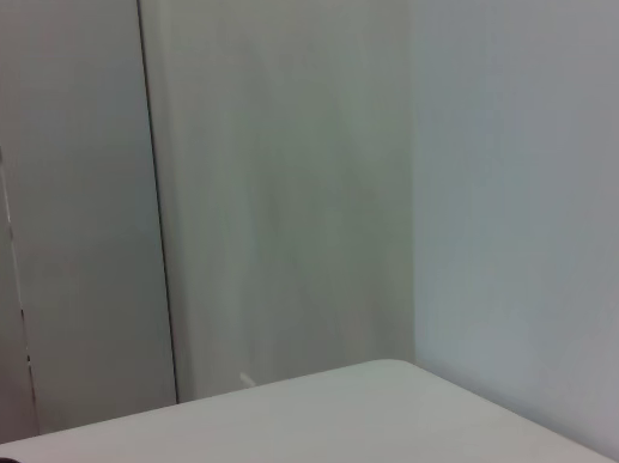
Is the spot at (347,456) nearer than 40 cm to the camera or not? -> no
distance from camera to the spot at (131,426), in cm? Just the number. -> 65.8
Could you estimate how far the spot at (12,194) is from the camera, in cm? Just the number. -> 124.4
